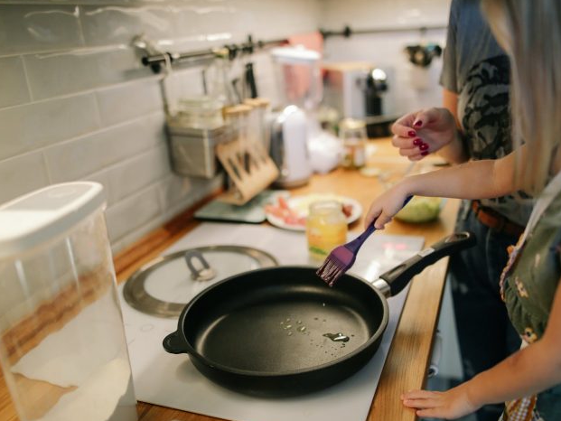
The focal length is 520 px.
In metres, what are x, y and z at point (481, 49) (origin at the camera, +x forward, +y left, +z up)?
(1.09, -0.42, 0.34)

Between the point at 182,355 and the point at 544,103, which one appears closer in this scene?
the point at 544,103

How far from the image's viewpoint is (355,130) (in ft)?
6.15

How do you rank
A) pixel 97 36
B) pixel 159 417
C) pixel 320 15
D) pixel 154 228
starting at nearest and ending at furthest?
pixel 159 417 → pixel 97 36 → pixel 154 228 → pixel 320 15

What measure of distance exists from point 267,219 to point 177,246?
0.82 feet

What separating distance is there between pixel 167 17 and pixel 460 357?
128 centimetres

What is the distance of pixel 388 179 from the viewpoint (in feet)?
5.49

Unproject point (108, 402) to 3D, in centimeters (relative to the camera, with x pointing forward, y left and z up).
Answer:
(67, 22, -24)

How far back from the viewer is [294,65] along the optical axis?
1.95m

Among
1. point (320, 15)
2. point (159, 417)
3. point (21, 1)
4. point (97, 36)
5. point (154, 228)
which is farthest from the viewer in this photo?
point (320, 15)

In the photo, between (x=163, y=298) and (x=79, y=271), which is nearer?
(x=79, y=271)

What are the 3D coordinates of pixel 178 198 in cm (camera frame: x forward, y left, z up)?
(147, 28, 3)

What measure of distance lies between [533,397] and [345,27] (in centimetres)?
196

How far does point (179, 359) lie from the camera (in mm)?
866

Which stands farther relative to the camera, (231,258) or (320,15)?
(320,15)

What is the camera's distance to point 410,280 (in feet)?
3.29

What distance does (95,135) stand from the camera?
1.14 metres

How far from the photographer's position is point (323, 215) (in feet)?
3.86

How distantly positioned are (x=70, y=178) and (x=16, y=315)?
517 millimetres

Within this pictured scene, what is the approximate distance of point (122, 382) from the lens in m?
0.69

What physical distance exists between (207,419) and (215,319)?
24 centimetres

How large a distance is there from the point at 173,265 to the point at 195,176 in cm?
31

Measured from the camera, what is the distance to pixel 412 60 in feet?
7.21
